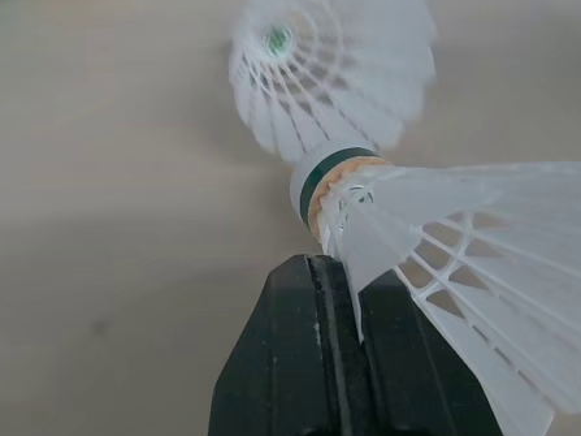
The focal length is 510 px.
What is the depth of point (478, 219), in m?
0.118
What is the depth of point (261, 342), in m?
0.067
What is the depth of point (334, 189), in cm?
11.5
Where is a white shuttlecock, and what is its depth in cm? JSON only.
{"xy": [334, 61], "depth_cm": 17.4}
